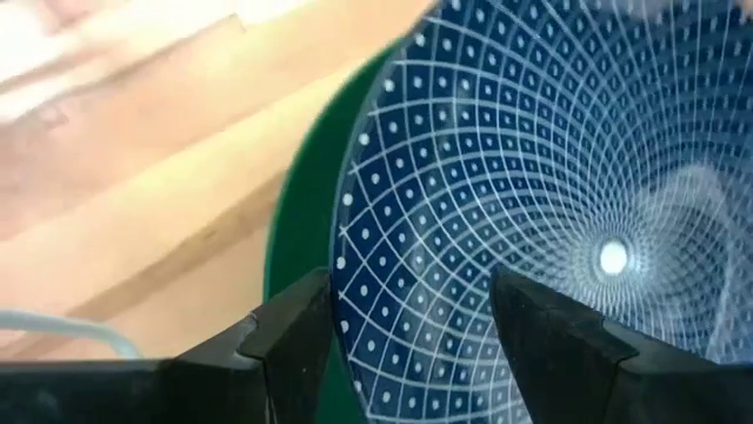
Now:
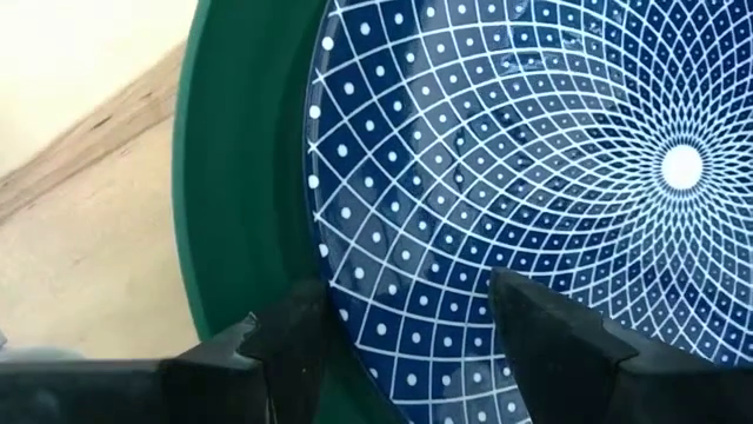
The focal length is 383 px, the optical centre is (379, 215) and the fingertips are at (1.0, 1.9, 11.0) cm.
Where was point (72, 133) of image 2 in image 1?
[191, 241]
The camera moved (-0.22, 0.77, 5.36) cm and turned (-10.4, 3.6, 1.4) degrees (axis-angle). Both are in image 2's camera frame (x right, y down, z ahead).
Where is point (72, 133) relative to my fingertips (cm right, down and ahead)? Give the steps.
Same point in image 1: (191, 241)
Lens distortion: small
With the camera's turn undone = (191, 241) rotated by (10.4, -3.6, -1.4) degrees = (159, 176)
Disparity in x = 159 - 72 = 87 px
Pixels from centre = 159 - 379 = -220 px
Depth = (focal length * move right - pixels from centre * move ahead) / disparity = (383 * (-0.22) - (-220) * 5.36) / 87 = (-84.26 - (-1179.2)) / 87 = 1094.94 / 87 = 12.6 cm
Right of the camera ≈ -10.3 cm
Down from the camera ≈ -2.7 cm
From the fingertips = (right, down, depth) - fingertips = (-10.3, -2.7, 12.6) - (1.0, 1.9, 11.0) = (-11.3, -4.6, 1.6) cm
Would the fingertips close on that exact spot? no
